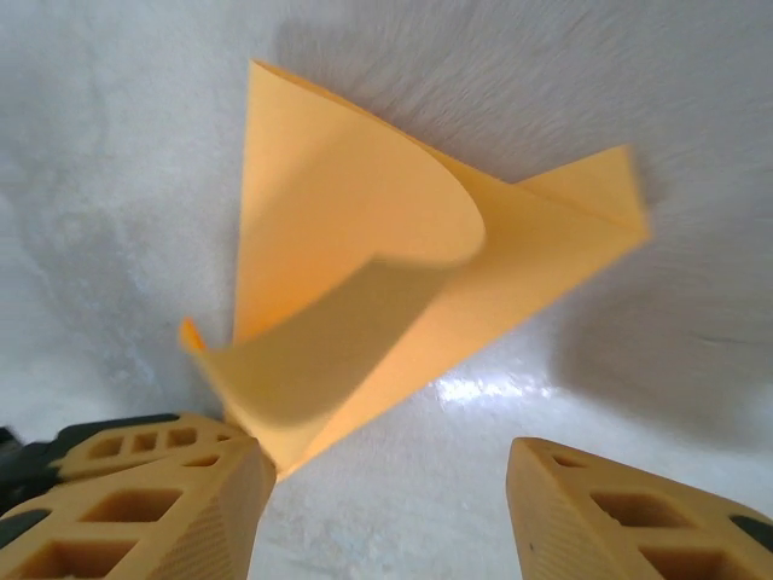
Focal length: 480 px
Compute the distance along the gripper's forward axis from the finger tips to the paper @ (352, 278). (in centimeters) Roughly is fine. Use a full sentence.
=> Along the tool axis, the paper @ (352, 278) sits beyond the tool tip by 3 centimeters.
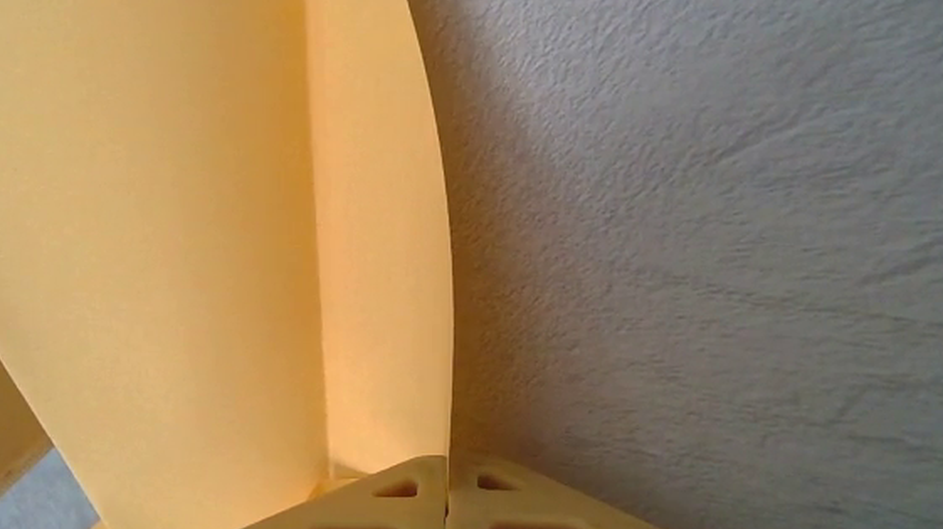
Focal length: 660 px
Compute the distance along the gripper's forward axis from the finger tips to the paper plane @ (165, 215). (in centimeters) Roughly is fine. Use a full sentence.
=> Along the tool axis, the paper plane @ (165, 215) sits beyond the tool tip by 4 centimeters.
